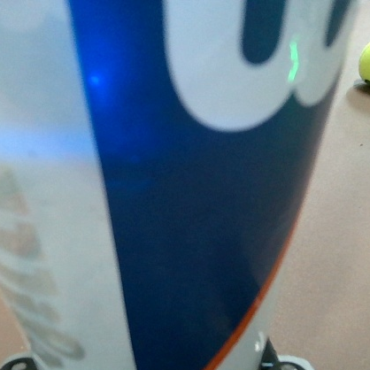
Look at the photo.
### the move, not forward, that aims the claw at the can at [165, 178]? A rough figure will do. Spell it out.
right one centimetre; up eight centimetres

